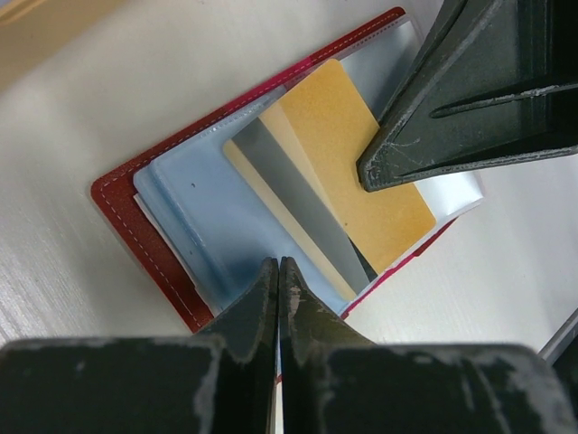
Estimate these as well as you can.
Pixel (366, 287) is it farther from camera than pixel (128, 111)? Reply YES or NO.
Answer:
YES
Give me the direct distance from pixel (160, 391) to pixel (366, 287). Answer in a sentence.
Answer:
The distance separating pixel (160, 391) and pixel (366, 287) is roughly 5.6 inches.
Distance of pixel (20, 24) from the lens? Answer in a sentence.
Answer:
Pixel (20, 24) appears at a camera distance of 3.5 inches.
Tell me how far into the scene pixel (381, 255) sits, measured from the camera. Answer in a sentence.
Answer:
Pixel (381, 255) appears at a camera distance of 6.4 inches.
